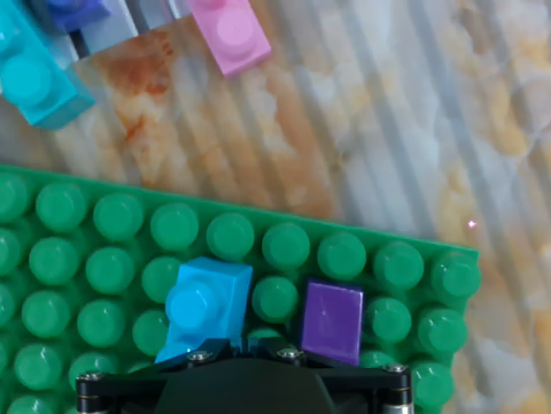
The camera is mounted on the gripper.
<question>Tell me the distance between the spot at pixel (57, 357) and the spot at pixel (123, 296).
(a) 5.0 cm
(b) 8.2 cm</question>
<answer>a</answer>
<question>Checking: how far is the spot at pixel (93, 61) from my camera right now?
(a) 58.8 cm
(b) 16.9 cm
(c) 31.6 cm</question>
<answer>c</answer>
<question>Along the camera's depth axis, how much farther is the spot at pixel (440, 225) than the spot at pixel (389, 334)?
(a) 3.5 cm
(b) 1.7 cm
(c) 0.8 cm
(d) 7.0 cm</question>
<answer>d</answer>
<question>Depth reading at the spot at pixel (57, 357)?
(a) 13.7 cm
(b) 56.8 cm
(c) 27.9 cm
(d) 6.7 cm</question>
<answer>c</answer>
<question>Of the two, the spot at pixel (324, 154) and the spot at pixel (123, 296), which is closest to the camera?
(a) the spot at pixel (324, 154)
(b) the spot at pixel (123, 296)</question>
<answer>b</answer>
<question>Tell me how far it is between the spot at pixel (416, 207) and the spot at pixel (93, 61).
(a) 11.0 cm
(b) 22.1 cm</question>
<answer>b</answer>
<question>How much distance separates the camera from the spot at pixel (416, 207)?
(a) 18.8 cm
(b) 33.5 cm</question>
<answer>b</answer>
